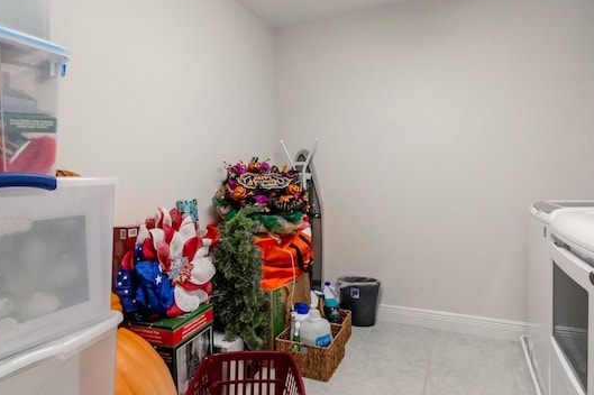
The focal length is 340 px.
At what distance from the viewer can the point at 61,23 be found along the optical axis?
137 cm

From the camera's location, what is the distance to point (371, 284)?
2421 mm

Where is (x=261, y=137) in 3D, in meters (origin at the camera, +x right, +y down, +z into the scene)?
(-0.29, -0.50, 2.75)

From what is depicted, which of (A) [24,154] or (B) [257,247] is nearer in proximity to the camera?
(A) [24,154]

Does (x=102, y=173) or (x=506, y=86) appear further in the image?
(x=506, y=86)

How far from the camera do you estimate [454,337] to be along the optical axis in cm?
229

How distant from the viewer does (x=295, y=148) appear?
287cm

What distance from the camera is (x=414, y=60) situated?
241 cm

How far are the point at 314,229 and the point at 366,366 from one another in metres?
1.07

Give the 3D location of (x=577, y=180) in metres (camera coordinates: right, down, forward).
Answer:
(1.74, -0.11, 2.03)

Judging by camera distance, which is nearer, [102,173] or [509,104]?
[102,173]

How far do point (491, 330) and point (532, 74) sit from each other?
1709mm

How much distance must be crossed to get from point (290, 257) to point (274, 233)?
0.19 meters

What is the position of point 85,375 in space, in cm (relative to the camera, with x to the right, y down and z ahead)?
(-54, 46, 90)

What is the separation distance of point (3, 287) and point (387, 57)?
2.53 meters

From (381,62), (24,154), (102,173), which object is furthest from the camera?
(381,62)

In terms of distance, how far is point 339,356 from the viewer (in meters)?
1.98

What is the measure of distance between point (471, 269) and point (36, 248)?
2411mm

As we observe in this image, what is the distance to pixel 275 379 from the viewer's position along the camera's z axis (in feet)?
4.62

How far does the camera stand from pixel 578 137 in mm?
2009

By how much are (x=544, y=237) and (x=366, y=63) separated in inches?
67.9

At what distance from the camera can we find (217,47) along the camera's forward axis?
2.25 m

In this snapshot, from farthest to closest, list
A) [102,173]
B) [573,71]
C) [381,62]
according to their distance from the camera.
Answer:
[381,62], [573,71], [102,173]
